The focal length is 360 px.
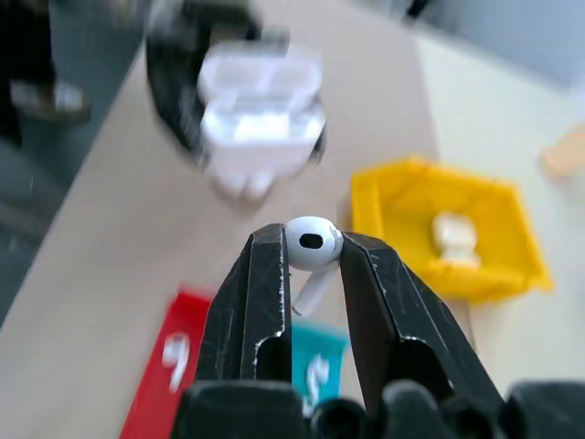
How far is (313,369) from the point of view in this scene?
26.8cm

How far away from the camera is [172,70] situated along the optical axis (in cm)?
15.7

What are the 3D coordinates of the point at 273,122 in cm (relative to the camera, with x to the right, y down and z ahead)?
(-0.5, -3.7, 13.7)

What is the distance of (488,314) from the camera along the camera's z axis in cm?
36.3

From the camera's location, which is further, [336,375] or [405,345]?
[336,375]

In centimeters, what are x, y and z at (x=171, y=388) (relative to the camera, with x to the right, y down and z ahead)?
(-7.7, 11.2, 23.7)

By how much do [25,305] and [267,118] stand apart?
8.66 inches

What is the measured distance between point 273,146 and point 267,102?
1.7 centimetres

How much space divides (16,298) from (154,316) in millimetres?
90

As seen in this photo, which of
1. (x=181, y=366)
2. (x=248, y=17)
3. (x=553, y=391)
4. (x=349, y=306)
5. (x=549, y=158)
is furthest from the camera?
(x=549, y=158)

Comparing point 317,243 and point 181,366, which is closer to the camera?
point 317,243

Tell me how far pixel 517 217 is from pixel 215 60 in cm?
34.1

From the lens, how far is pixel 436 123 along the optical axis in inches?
20.22

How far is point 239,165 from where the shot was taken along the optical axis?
0.14 meters

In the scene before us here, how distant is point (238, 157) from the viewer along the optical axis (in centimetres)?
13.9

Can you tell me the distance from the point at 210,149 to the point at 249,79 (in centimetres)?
3.0

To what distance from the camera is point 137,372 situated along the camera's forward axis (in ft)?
0.79

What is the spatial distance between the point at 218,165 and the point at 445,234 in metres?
0.30

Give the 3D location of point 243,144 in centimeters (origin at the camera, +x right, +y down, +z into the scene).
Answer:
(-1.6, -2.7, 13.4)

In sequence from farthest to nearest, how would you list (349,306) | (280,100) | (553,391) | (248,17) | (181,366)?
(181,366) → (248,17) → (280,100) → (349,306) → (553,391)

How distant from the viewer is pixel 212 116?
131 millimetres

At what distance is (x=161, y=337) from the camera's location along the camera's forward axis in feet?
0.81

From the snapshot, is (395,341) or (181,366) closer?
(395,341)
